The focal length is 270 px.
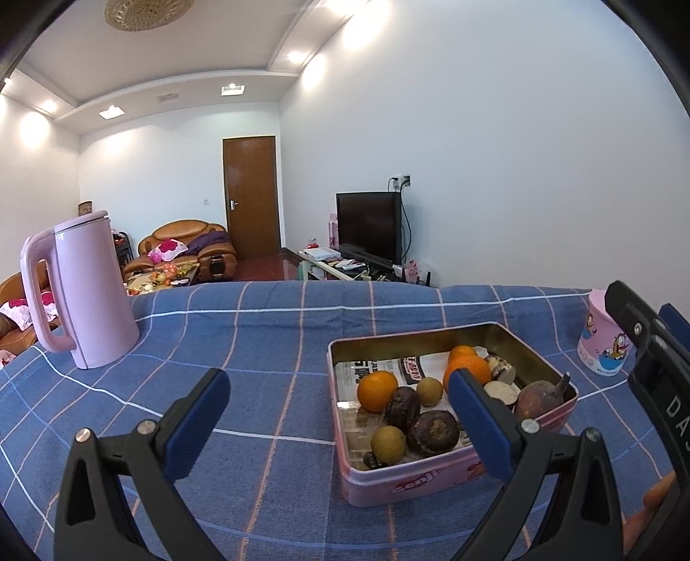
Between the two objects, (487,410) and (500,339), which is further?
(500,339)

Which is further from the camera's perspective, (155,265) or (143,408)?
(155,265)

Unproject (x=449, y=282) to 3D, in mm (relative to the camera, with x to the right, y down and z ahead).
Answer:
(626, -74, 1388)

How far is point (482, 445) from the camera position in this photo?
2.67 inches

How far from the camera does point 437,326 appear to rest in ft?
1.016

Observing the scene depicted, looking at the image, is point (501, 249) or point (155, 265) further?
point (155, 265)

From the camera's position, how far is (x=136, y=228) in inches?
125.09

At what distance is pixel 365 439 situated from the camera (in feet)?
0.627

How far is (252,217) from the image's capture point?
13.264 ft

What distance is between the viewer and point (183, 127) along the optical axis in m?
3.066

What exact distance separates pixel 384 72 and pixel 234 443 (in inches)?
85.51

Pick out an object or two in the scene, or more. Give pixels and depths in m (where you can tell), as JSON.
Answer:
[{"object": "purple-brown root", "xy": [538, 398], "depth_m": 0.152}, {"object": "pink tin box", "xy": [413, 483], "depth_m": 0.126}, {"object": "pink electric kettle", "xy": [86, 294]}]

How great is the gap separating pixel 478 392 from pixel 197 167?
4.514 meters

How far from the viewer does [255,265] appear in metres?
3.813

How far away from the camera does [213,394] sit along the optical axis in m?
0.085

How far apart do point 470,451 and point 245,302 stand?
0.316 m

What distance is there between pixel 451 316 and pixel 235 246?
4219 mm

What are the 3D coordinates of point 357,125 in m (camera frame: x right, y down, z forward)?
(0.168, -1.406, 1.860)
